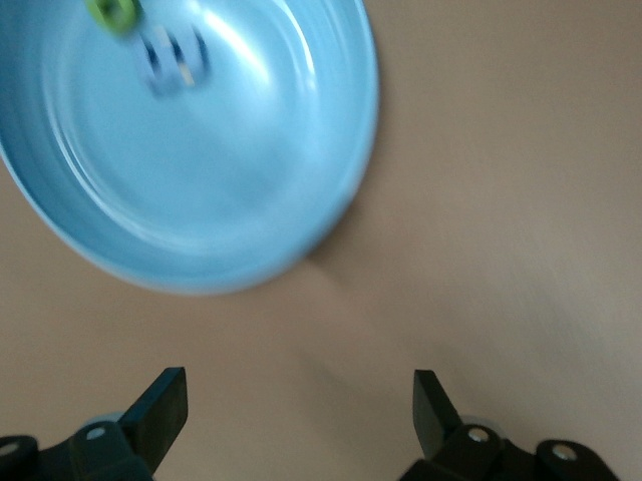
According to the wrist camera, the blue plate at pixel (251,200) sits relative to the claw's center line at 8.2 centimeters up.
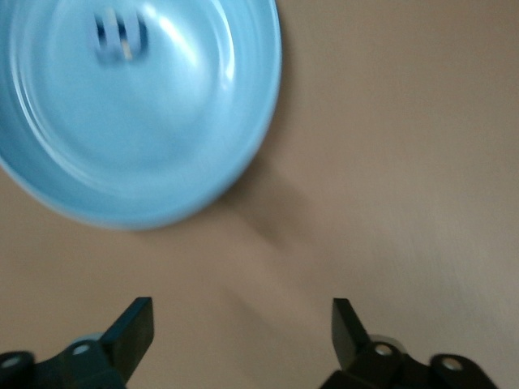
According to the wrist camera, the plate at pixel (163,138) sits relative to the claw's center line at 9.7 centimeters up.
